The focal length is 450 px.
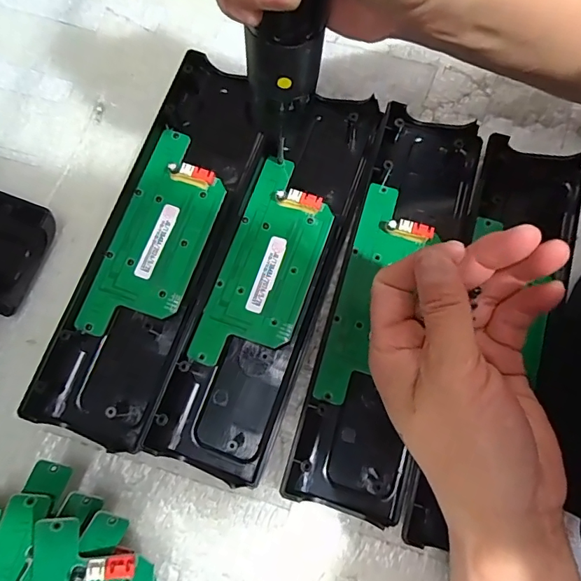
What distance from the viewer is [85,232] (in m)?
0.285

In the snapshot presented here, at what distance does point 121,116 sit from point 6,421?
0.682 ft

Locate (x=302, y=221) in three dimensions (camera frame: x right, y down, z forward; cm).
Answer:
(0.7, -4.3, 28.0)

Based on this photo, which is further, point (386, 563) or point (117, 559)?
point (386, 563)

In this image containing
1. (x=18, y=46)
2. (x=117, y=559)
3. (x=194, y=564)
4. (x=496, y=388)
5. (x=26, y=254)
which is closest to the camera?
(x=496, y=388)

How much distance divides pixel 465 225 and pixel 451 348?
142 millimetres

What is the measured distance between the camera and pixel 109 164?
0.300 m

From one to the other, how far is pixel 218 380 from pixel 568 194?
0.828 ft

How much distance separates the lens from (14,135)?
0.305 m

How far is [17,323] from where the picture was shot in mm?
278

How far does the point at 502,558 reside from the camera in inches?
6.54

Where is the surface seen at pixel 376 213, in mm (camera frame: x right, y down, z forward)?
(55, -48, 284)

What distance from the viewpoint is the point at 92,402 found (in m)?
0.263

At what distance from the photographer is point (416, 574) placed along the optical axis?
0.812 feet

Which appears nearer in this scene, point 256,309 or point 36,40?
point 256,309

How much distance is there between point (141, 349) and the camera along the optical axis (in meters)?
0.271

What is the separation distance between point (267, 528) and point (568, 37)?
0.957ft

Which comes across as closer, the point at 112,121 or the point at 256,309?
the point at 256,309

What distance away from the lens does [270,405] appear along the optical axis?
26.4 cm

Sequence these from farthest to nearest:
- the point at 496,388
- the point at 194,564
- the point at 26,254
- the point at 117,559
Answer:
1. the point at 26,254
2. the point at 194,564
3. the point at 117,559
4. the point at 496,388

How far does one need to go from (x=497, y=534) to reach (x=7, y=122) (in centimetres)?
36.7

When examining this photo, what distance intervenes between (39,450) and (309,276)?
7.35 inches

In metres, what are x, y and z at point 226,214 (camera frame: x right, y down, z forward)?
(-0.041, -0.049, 0.289)
